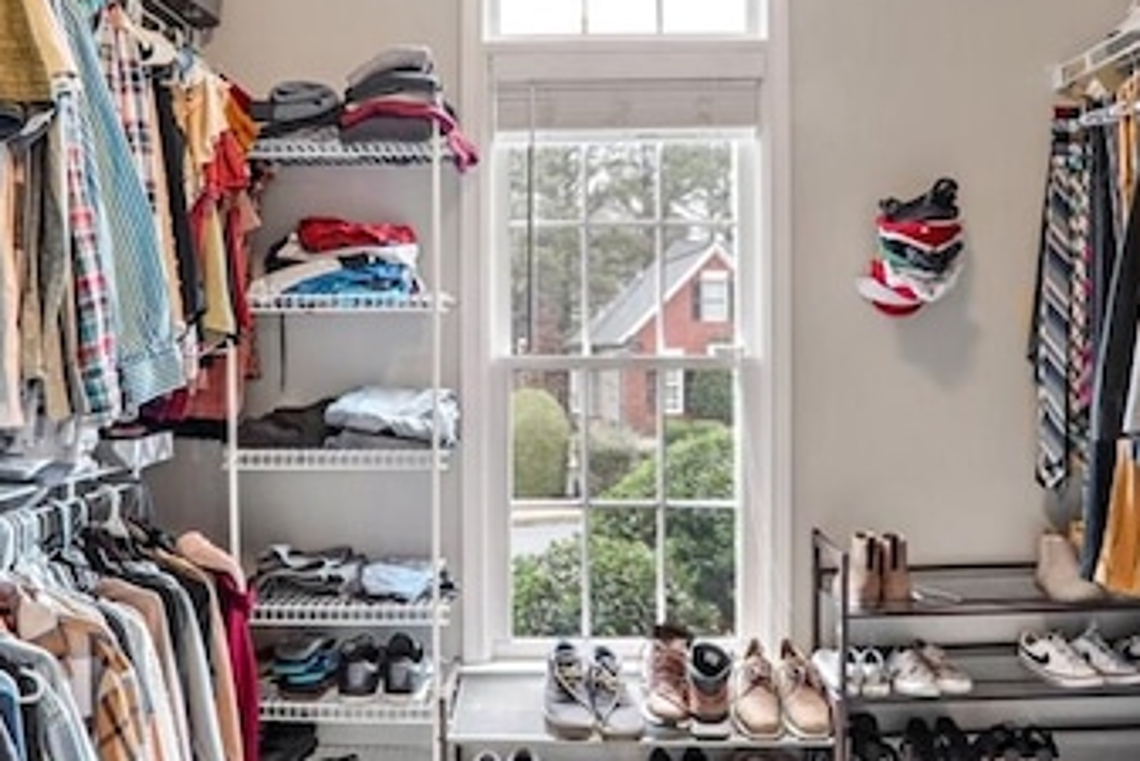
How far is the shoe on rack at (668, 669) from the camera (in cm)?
237.5
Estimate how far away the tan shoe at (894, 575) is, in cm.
246.3
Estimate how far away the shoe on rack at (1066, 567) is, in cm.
252.1
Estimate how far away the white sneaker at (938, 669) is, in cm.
246.7
